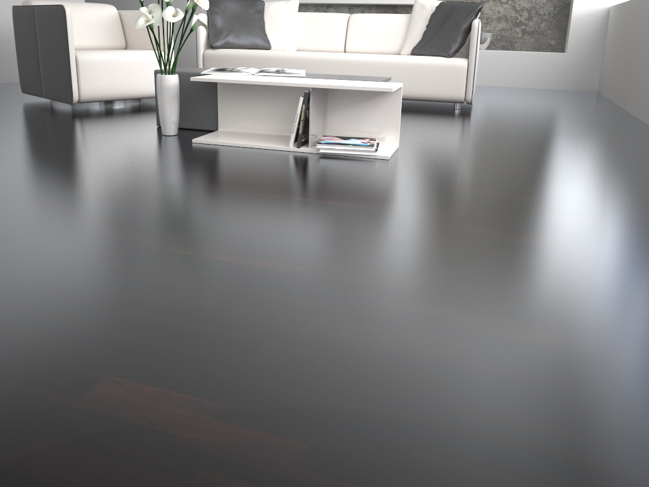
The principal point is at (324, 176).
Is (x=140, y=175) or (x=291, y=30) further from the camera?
(x=291, y=30)

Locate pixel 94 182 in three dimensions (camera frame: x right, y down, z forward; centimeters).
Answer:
(-82, 2, 199)

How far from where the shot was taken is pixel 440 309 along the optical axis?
114cm

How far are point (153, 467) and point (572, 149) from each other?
2.61m

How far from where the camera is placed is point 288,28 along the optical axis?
15.9ft

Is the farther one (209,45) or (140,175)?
(209,45)

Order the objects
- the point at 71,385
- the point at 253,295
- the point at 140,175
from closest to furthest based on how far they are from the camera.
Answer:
the point at 71,385 → the point at 253,295 → the point at 140,175

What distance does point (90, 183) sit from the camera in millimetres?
1975

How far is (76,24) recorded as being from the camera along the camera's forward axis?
4021 millimetres

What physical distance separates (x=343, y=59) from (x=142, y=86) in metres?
1.49

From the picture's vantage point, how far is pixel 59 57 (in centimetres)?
352

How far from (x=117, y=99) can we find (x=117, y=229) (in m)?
2.46

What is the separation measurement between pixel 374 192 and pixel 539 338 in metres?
0.98

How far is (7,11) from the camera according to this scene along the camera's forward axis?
515cm

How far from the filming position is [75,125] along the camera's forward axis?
309 centimetres

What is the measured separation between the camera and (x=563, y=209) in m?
1.83

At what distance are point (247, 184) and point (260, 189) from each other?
7 cm

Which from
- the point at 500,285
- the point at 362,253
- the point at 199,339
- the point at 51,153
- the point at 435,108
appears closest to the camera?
the point at 199,339

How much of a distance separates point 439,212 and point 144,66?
2752 mm

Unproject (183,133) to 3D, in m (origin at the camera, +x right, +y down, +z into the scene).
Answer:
(-0.75, -0.23, 2.96)

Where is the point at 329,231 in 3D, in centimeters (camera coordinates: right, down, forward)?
(1, 15, 156)

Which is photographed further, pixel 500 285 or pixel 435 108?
pixel 435 108

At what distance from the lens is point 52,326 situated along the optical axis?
103 centimetres
